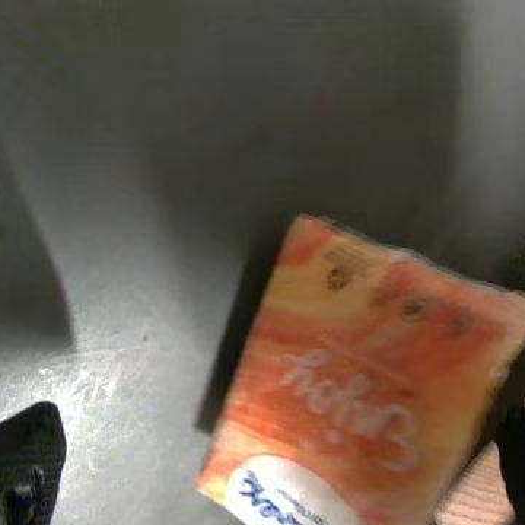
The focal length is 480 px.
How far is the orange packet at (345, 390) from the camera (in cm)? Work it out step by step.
True span ≈ 5.3 cm
Edges: (242, 349), (472, 440)
Apparent span = √((472 − 242)² + (440 − 349)²) = 247 px
Distance from the camera = focal length × true span ÷ apparent span = 480 × 5.3 ÷ 247 = 10.3 cm
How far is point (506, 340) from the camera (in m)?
0.09
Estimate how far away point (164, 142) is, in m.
0.11
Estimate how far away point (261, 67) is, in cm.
11.0
